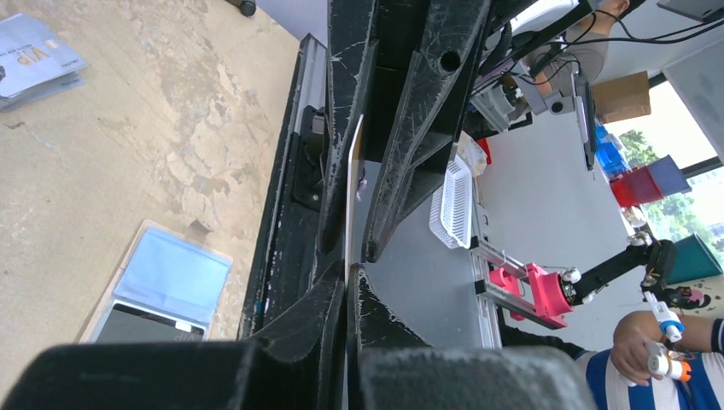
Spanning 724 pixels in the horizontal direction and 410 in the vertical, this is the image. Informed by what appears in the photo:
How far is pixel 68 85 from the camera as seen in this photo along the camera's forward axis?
37.6cm

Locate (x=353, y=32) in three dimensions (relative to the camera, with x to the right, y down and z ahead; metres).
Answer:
(-0.006, -0.069, 0.144)

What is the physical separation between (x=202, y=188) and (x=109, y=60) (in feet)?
0.584

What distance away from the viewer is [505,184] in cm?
276.4

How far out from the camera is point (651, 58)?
2.471m

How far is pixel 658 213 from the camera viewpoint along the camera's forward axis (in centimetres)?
239.7

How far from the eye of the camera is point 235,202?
469mm

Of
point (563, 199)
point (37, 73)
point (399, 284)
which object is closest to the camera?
point (37, 73)

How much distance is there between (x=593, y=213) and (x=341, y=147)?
2615mm

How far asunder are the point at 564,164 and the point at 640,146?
1.931ft

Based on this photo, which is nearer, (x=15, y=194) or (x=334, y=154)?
(x=334, y=154)

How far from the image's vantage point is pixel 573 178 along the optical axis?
2.467 meters

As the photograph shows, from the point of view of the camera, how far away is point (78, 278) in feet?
1.050

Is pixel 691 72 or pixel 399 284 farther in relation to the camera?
pixel 691 72

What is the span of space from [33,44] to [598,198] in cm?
267.5

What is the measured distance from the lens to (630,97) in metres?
2.503

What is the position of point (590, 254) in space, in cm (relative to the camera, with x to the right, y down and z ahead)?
(136.6, 28.1, 223.3)

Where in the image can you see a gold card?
(352, 196)
